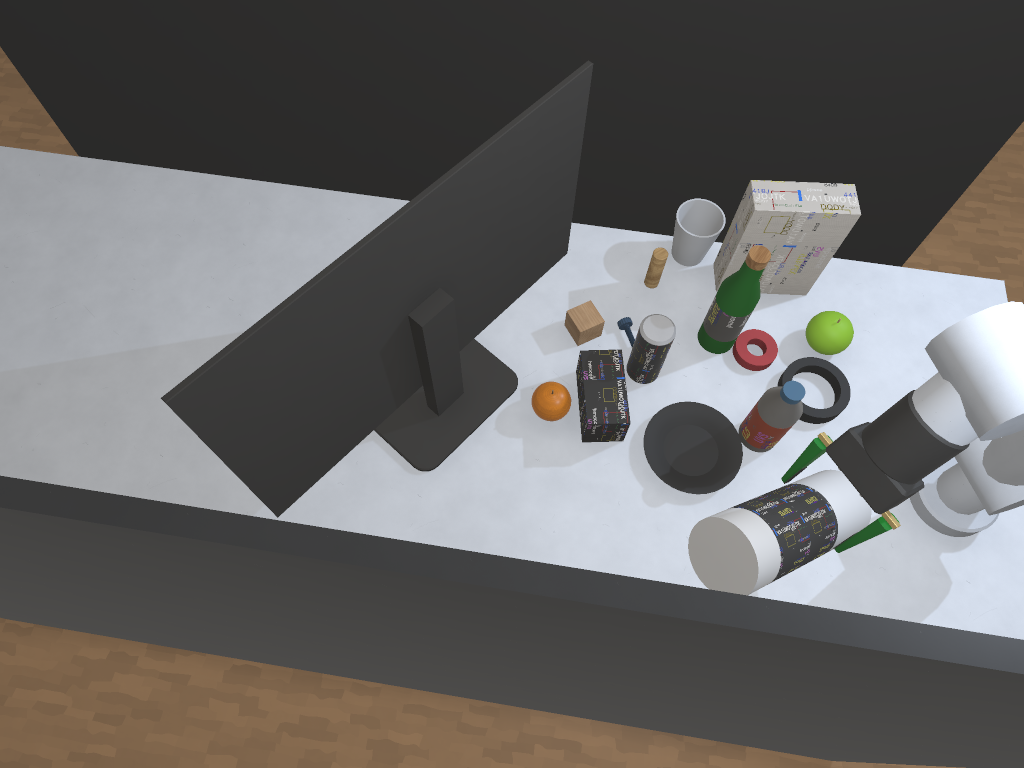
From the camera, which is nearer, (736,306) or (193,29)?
(736,306)

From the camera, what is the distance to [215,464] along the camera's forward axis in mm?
1102

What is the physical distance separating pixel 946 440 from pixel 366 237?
0.599 m

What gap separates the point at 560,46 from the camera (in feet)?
4.310

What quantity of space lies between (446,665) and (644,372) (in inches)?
20.29

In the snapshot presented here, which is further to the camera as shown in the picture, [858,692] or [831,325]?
[831,325]

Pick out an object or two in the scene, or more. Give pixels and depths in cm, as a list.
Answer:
- bottle (772,416): 102.5 cm

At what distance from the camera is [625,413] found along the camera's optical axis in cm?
107.1

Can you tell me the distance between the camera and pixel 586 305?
118.3 cm

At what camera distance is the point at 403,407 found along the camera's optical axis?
1.137 metres

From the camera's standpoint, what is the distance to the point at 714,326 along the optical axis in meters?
1.140

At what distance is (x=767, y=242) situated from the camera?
3.695ft

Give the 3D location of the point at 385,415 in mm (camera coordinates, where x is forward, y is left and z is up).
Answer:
(1041, 180, -45)

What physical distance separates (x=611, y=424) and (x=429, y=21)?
2.633ft

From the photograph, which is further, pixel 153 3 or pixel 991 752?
pixel 153 3

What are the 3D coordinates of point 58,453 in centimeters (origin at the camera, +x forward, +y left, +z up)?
(110.6, 68.4, -10.5)

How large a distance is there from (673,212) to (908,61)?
0.542 metres

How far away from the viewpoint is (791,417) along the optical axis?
101.8 cm
